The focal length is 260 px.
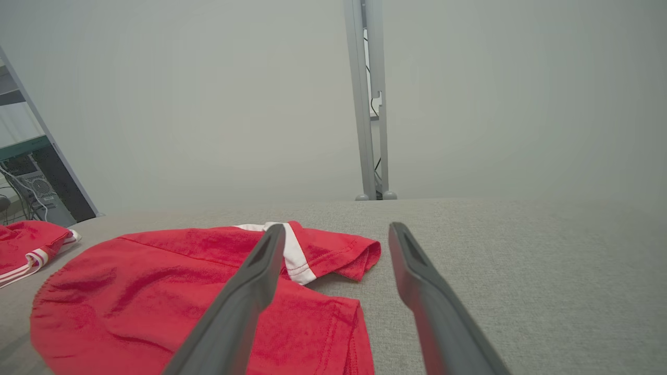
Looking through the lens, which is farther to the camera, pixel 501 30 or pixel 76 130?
pixel 76 130

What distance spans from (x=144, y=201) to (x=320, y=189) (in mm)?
615

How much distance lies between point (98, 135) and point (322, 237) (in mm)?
900

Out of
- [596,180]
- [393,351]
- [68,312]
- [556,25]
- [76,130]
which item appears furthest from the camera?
[76,130]

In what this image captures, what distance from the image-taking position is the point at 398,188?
711 millimetres

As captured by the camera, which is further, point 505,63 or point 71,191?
point 71,191

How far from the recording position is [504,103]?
0.57m

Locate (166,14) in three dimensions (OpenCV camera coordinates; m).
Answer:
(-0.390, -0.452, 0.581)

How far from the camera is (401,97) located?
600mm

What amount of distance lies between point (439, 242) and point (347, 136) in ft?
1.43

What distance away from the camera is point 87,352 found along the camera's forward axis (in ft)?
0.66

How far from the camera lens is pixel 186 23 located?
58.5 cm

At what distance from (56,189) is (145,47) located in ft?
4.34

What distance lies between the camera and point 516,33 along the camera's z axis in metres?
0.50

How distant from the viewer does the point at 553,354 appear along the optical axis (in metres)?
0.17

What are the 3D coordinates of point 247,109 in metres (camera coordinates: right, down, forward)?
(-0.220, -0.255, 0.661)

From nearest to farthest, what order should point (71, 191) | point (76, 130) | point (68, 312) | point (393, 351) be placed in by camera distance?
point (393, 351), point (68, 312), point (76, 130), point (71, 191)

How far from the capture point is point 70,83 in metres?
0.69

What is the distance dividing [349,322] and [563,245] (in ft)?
0.81

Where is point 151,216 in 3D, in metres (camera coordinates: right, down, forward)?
(-0.352, 0.018, 0.494)

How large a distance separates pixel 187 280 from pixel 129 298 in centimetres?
5.1

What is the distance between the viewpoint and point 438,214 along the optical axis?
13.98 inches
